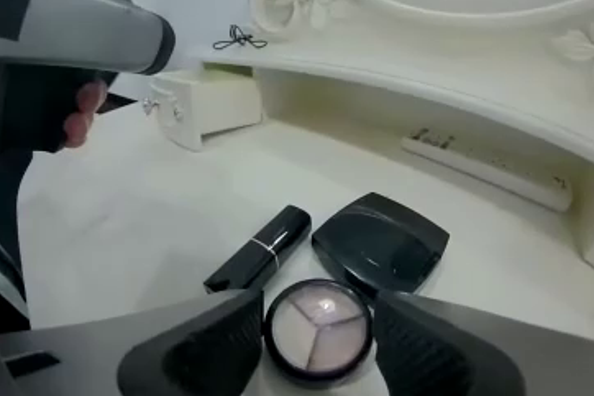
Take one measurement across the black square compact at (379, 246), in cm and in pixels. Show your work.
Real size ≈ 6.7 cm
Endpoints: (330, 217), (427, 276)
Apparent size = √((427 - 330)² + (276 - 217)²) = 114 px
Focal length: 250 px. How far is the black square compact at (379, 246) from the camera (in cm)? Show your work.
Distance from the camera = focal length · real size / apparent size = 250 · 6.7 / 114 = 14.7 cm
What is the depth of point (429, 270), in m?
0.125
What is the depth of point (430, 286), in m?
0.136
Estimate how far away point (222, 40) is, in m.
0.556
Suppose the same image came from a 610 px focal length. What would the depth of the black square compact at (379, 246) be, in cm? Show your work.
Distance from the camera = focal length · real size / apparent size = 610 · 6.7 / 114 = 35.9 cm
